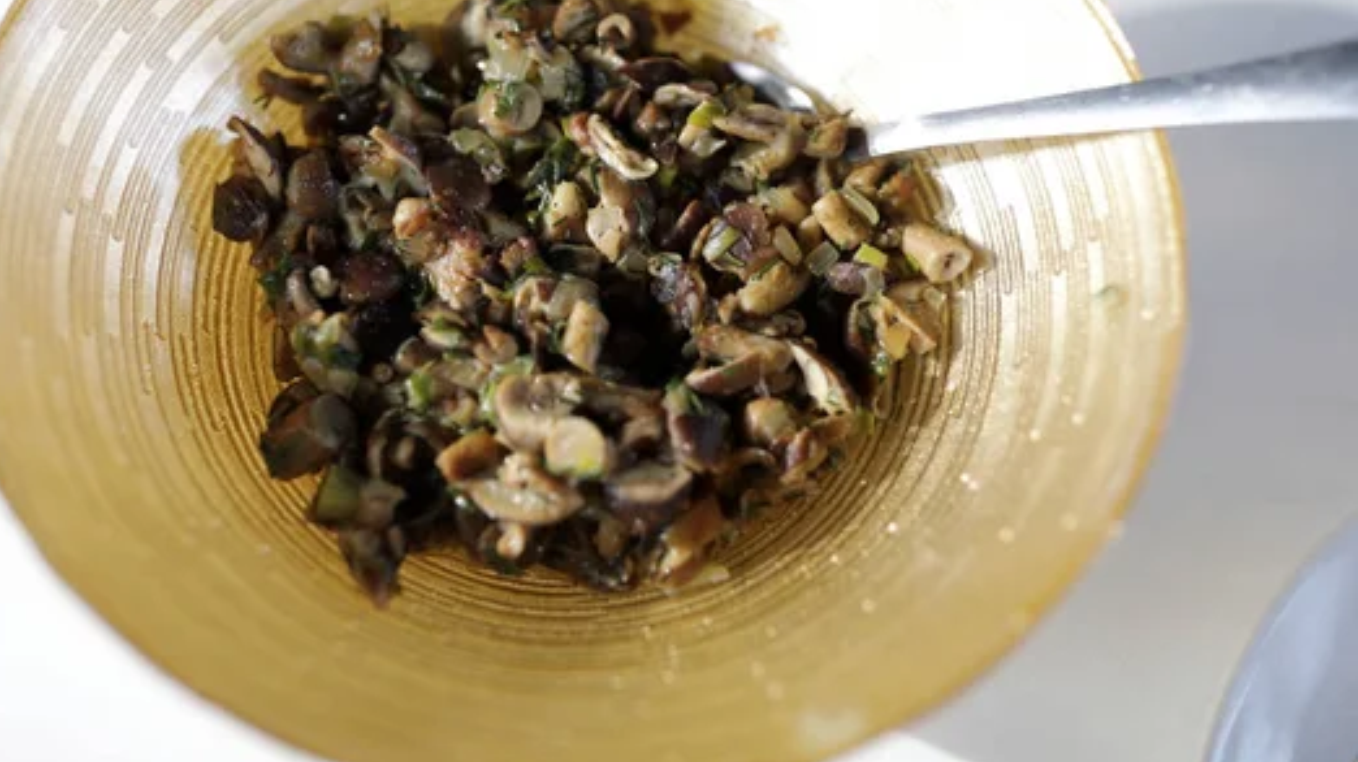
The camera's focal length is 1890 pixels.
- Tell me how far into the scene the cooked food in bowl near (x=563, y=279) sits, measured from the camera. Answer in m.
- It's roughly 0.307 meters from the lens.
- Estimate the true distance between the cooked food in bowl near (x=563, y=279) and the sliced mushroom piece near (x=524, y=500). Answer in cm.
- That's roughly 3.8 centimeters.
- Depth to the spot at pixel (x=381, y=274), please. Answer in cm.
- Depth: 31.3 centimeters.
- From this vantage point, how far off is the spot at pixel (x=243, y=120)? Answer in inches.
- Roughly 12.9 inches.
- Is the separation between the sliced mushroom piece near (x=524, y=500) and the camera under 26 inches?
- Yes
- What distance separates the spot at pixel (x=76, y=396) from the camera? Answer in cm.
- Somewhere near 28.9 centimeters.
